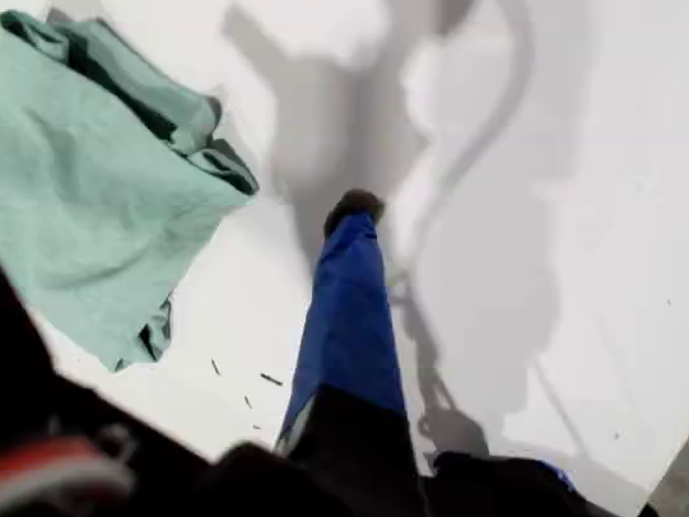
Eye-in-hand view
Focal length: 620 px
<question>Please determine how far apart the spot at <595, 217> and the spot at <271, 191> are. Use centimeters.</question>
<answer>around 17 cm</answer>
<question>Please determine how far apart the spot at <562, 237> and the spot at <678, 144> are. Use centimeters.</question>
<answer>around 6 cm</answer>
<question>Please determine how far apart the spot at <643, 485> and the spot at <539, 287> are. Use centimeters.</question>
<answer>around 12 cm</answer>
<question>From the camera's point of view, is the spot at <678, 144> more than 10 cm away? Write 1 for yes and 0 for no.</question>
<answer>1</answer>
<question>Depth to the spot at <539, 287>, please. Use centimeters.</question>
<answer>around 32 cm</answer>
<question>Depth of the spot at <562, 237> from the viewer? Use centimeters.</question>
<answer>around 31 cm</answer>
